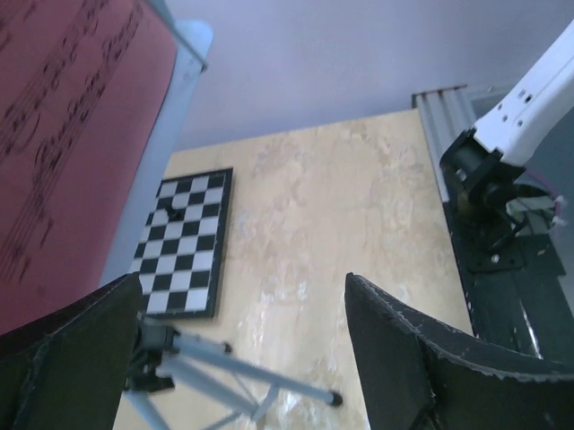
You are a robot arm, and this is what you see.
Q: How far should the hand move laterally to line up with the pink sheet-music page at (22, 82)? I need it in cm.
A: 8.8 left
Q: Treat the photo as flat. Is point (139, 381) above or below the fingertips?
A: below
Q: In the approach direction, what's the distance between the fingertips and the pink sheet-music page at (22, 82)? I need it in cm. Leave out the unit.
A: 6.2
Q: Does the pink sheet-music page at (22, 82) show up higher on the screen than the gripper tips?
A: yes
